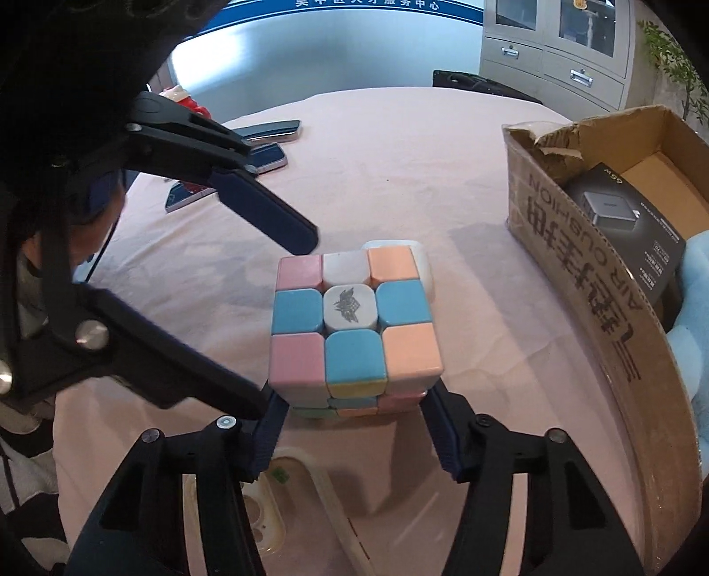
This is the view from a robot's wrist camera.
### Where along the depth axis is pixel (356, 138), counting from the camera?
0.290 m

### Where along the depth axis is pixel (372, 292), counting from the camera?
0.094 m

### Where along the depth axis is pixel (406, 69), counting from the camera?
1.006 m

